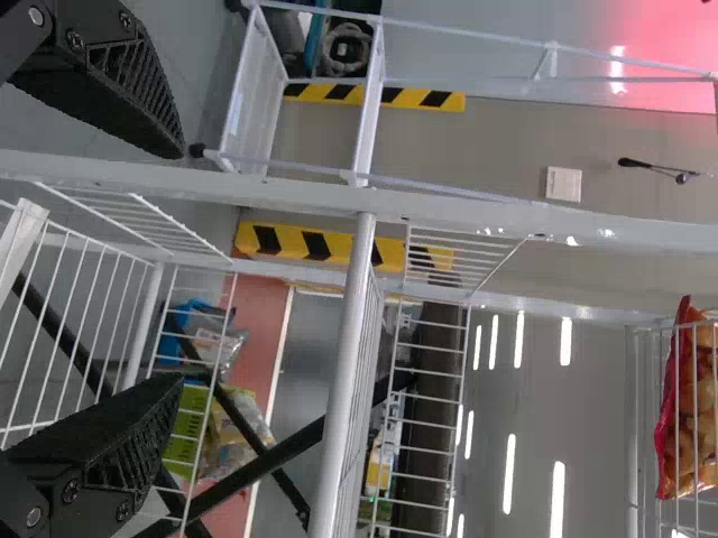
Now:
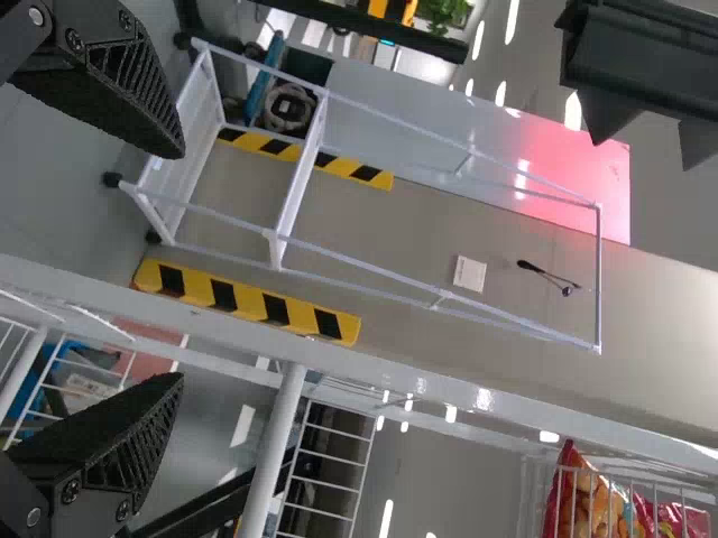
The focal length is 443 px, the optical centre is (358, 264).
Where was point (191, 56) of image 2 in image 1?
[243, 17]
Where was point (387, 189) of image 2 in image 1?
[460, 111]
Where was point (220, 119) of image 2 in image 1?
[283, 76]
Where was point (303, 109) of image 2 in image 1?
[361, 47]
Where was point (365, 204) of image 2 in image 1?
[439, 131]
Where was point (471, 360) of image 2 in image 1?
[577, 273]
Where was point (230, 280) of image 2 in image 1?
[319, 230]
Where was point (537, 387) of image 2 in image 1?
[658, 292]
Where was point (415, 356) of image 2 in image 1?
[515, 277]
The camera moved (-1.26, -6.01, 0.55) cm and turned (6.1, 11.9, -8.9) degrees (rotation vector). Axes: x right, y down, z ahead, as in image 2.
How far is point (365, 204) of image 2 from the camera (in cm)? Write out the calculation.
Same point in image 1: (439, 131)
Lens distortion: small
Corrected for the turn = (439, 131) rotated by (-6.1, -11.9, 8.9) degrees = (361, 189)
Shift in y = 189 - 204 = -15 px
Pixels from centre = 189 - 264 = -75 px
Depth = (focal length * move down - pixels from centre * move ahead) / shift = (443 * (-6.01) - (-75) * 0.55) / (-15) = (-2662.43 - (-41.25)) / (-15) = -2621.18 / (-15) = 174.7 cm
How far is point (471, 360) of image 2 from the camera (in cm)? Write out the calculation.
Same point in image 1: (577, 273)
Lens distortion: small
Corrected for the turn = (577, 273) rotated by (-6.1, -11.9, 8.9) degrees = (467, 343)
Shift in y = 343 - 360 = -17 px
Pixels from centre = 343 - 264 = 79 px
Depth = (focal length * move down - pixels from centre * move ahead) / shift = (443 * (-6.01) - 79 * 0.55) / (-17) = (-2662.43 - 43.45) / (-17) = -2705.88 / (-17) = 159.2 cm
